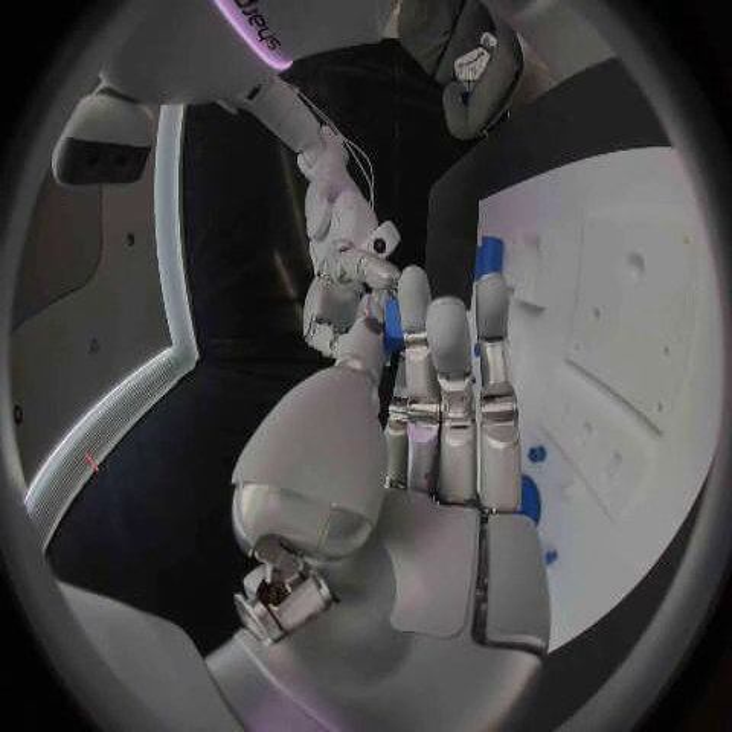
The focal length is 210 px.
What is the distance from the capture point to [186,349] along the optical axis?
1255mm

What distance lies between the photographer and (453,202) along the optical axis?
0.401 m

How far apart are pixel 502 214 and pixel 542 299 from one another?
0.430 ft

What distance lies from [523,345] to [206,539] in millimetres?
915

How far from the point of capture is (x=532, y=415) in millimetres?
188

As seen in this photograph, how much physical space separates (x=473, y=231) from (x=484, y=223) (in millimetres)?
51

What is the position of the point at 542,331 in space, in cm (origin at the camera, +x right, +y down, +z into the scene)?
(18.9, -2.8, 17.8)

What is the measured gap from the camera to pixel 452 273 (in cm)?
43.9

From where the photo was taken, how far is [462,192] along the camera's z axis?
1.158 feet

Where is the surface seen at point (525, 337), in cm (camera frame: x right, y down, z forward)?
(18.8, -2.5, 20.7)

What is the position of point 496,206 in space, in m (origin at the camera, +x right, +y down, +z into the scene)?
(0.190, -0.188, 0.241)

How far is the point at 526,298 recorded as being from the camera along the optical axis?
7.05 inches

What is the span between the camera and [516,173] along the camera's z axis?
187 millimetres

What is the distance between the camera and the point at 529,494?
167 millimetres

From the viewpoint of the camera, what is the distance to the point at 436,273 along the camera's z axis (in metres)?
0.541

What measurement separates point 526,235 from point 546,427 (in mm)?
171

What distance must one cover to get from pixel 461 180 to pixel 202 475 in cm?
119.0
